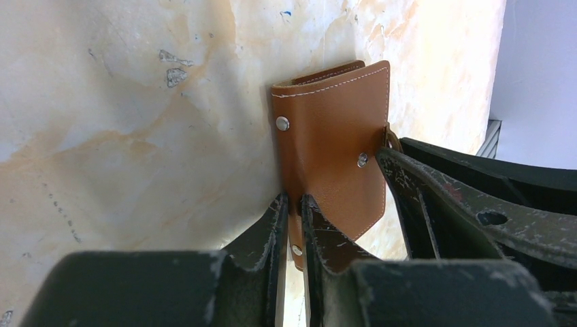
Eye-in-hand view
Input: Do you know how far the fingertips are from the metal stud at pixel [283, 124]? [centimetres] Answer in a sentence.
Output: The metal stud at pixel [283, 124] lies roughly 4.1 centimetres from the fingertips.
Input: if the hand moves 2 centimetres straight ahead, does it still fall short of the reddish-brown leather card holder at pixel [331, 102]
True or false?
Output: true
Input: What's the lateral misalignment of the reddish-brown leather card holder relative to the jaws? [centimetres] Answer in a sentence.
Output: In the left-right direction, the reddish-brown leather card holder is displaced from the claw by 1.8 centimetres to the right.
